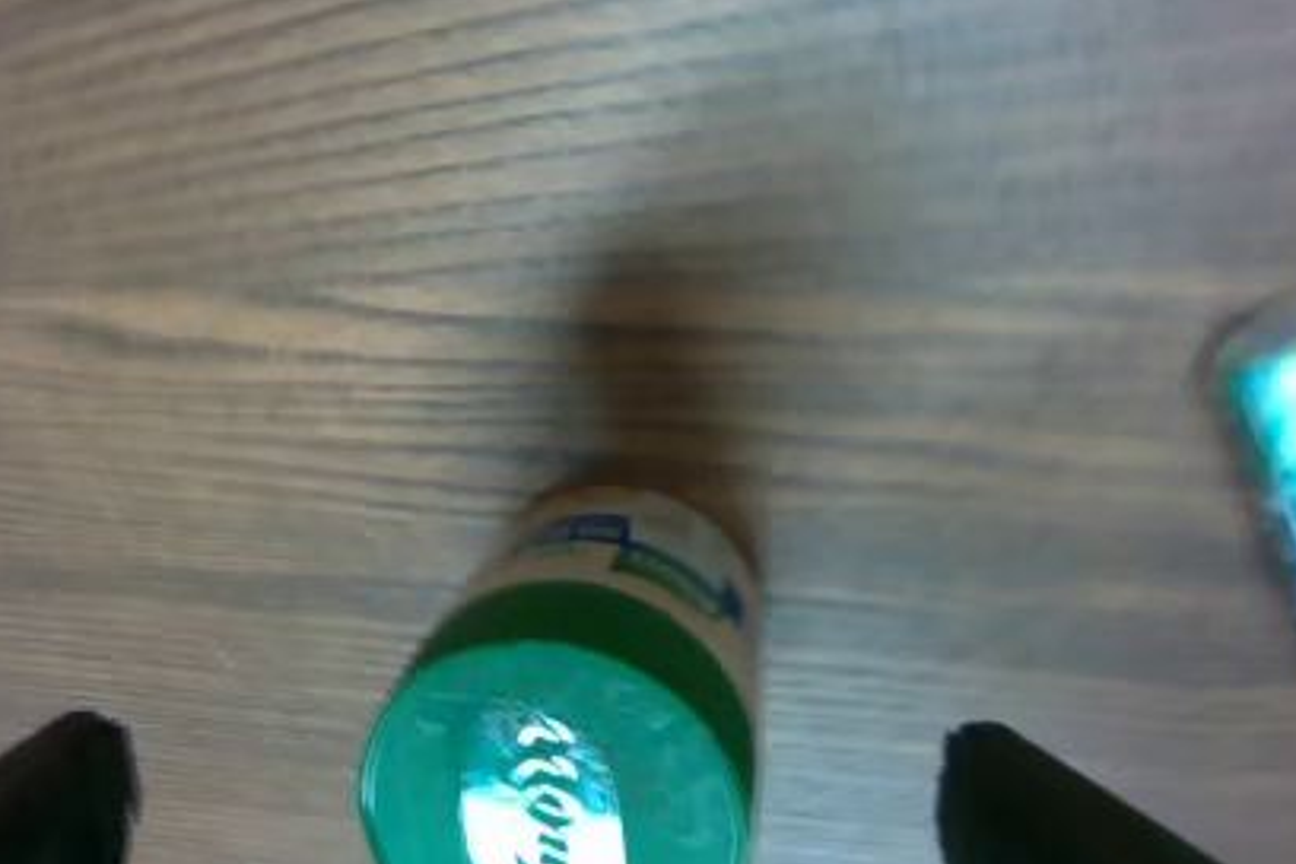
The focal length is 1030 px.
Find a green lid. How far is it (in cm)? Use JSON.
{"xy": [557, 760], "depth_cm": 15.2}
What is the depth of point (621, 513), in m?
0.217
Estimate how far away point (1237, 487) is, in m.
0.214
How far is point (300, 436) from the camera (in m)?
0.255
